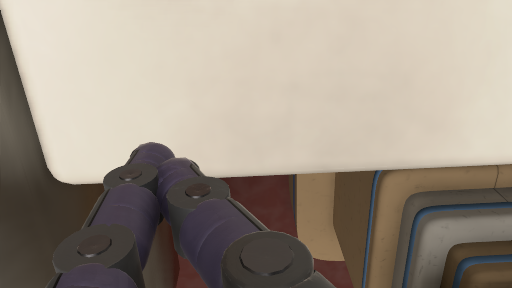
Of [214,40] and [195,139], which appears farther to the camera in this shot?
[195,139]

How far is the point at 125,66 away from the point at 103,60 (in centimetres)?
1.3

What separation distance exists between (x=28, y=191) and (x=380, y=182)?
1.487ft

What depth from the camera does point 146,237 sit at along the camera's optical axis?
10.1cm

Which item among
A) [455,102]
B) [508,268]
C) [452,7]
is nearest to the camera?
[452,7]

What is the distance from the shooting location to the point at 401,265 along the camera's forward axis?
23.93 inches

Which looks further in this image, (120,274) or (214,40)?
(214,40)

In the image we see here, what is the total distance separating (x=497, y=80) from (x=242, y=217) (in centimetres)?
23.5

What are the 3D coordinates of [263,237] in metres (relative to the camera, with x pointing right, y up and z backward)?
(0.002, -0.021, -0.088)

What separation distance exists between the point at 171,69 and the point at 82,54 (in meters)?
0.054

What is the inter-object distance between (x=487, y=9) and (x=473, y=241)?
38.7 cm

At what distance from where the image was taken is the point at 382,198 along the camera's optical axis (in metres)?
0.582

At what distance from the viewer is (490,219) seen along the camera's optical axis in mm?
518

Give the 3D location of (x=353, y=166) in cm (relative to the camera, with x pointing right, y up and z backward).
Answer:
(7.0, -1.6, -28.5)

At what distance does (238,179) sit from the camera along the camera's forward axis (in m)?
1.116

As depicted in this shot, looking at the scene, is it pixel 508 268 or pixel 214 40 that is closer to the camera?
pixel 214 40

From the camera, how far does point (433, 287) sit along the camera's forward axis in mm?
560

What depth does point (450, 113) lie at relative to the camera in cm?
26.7

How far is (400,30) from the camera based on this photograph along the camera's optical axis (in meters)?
0.242

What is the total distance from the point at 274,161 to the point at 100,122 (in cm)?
12.0

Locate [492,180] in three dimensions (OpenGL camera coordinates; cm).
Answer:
(34.0, -5.2, -57.1)

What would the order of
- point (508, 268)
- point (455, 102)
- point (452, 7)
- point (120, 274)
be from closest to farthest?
point (120, 274)
point (452, 7)
point (455, 102)
point (508, 268)

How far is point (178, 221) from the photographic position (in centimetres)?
10.5
